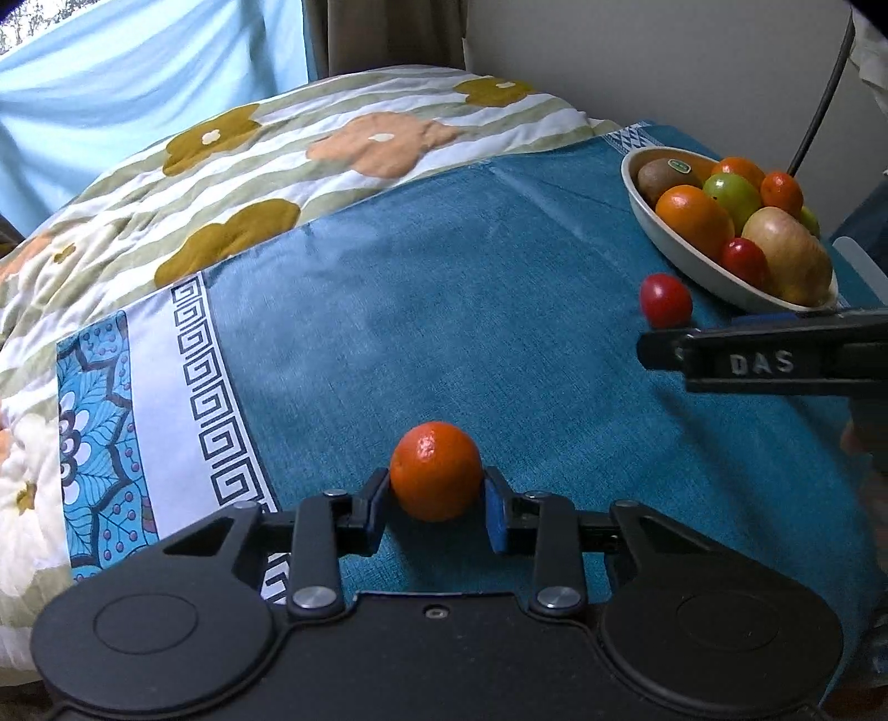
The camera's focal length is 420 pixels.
Prompt: width check, the small orange fruit seen at (436, 471) vs 2 centimetres: is it wider
(yes/no)
Response: yes

Prompt: Checking: how far is the blue cloth seen at (173, 76) from the small orange fruit seen at (436, 471)?
Response: roughly 147.4 centimetres

Prompt: Which object lies further away from the lens, the small orange fruit seen at (436, 471) or the small red fruit seen at (667, 306)?
Response: the small red fruit

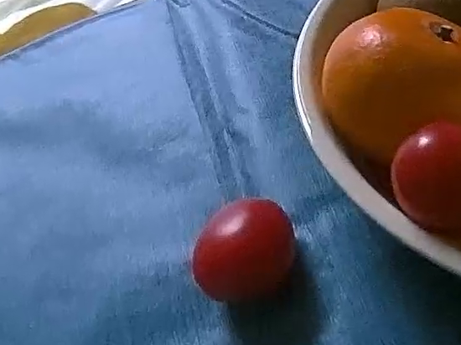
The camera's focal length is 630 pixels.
Prompt: Checking: how far is the red tomato seen at (244, 249) from the orange fruit seen at (397, 71)?
Response: roughly 6.8 centimetres

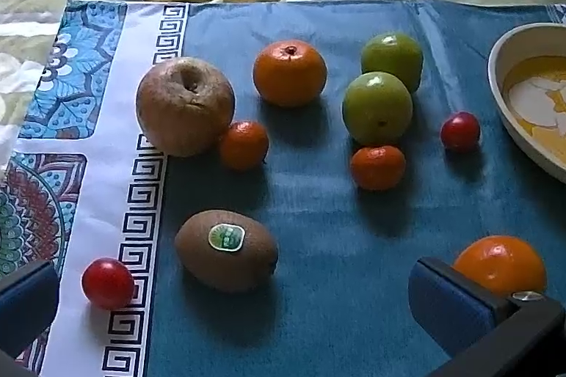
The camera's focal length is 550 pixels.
Prompt: Checking: how far is the kiwi seen at (225, 249) from the brown apple seen at (183, 97)?
Response: roughly 11.0 centimetres

